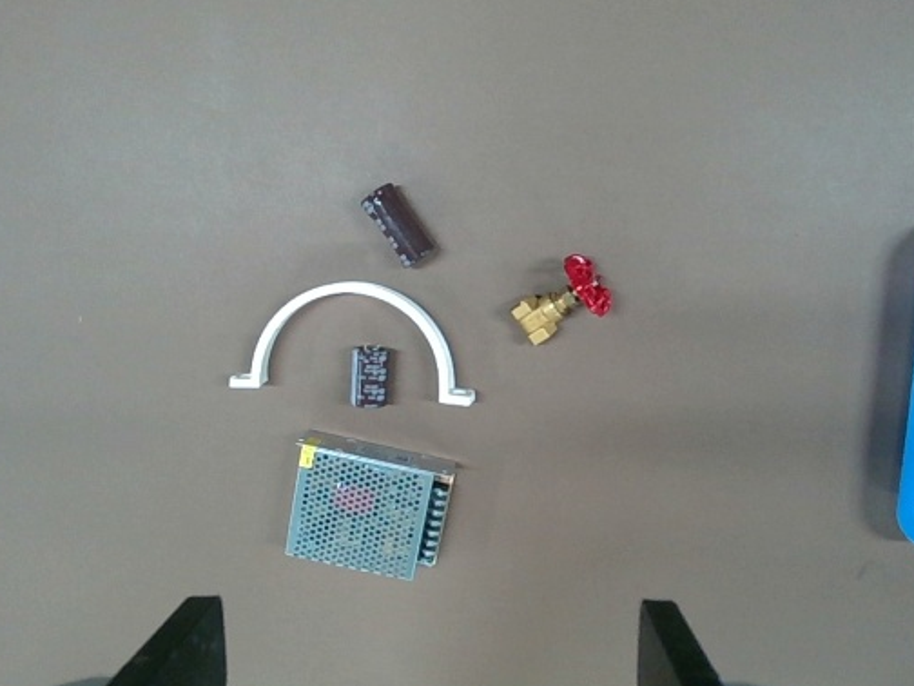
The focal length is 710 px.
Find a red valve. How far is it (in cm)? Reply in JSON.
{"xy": [592, 293], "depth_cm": 52.2}
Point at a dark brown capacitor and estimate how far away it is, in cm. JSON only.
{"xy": [387, 205], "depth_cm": 54.0}
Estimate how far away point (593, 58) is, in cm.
53.1
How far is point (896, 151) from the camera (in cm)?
53.6
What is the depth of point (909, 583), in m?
0.606
